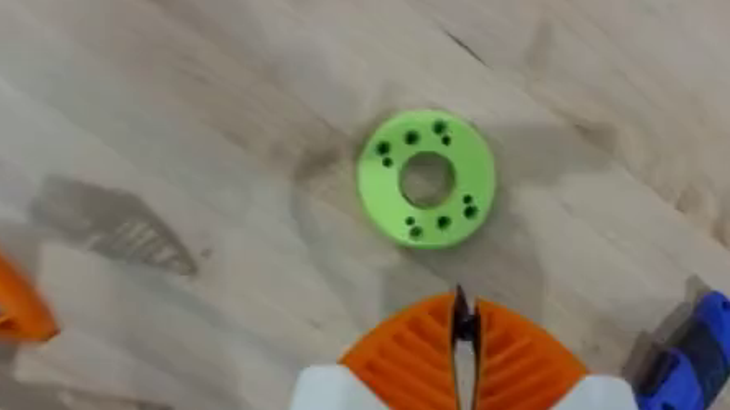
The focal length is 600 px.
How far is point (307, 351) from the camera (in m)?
0.428
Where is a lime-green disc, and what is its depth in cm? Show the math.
Location: (427, 177)
Edges: (358, 179), (494, 179)
Apparent size = 494 - 358 = 136 px
Actual size: about 9.0 cm
Distance from the camera = focal length * actual size / apparent size = 600 * 9.0 / 136 = 39.7 cm
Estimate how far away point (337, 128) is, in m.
0.399
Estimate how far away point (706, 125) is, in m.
0.443
